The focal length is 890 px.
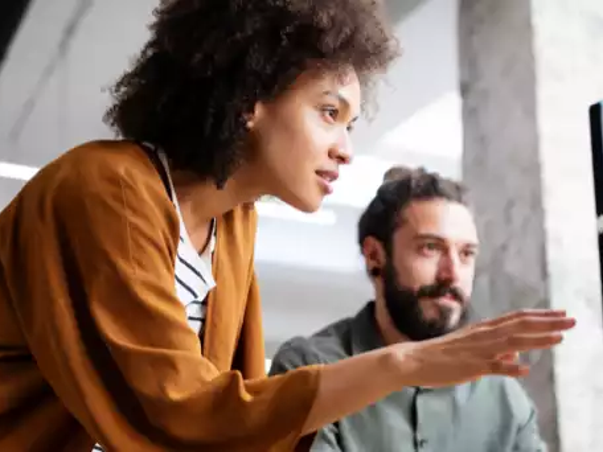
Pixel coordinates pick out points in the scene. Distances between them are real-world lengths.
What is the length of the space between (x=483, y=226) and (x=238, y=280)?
0.86m

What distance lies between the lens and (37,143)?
3184 millimetres

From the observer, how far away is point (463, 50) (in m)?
1.86

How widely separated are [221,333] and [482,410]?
537 mm

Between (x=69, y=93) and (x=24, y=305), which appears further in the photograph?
(x=69, y=93)

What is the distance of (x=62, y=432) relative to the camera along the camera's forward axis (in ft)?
2.62

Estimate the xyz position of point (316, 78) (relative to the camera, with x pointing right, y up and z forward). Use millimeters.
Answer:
(16, 150, 901)

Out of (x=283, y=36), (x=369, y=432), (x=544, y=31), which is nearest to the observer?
(x=283, y=36)

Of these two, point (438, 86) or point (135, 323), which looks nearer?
point (135, 323)

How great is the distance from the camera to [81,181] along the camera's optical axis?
78 cm

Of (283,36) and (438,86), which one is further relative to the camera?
(438,86)

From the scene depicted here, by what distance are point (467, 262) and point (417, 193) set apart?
0.48 feet

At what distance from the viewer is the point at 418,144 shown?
323 cm

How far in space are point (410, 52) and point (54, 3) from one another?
3.06 ft

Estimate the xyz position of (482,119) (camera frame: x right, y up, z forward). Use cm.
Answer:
(36, 21, 177)

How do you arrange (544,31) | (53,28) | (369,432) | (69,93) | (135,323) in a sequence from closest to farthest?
(135,323)
(369,432)
(544,31)
(53,28)
(69,93)

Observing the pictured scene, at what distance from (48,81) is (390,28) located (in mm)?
1839

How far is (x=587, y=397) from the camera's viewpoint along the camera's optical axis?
1504 millimetres

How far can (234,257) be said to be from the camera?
98 centimetres

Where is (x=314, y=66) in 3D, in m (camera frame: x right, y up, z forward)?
(0.01, 0.16, 0.90)

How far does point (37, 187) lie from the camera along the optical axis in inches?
31.8

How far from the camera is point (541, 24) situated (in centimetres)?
169

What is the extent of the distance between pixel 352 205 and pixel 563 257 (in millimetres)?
2518
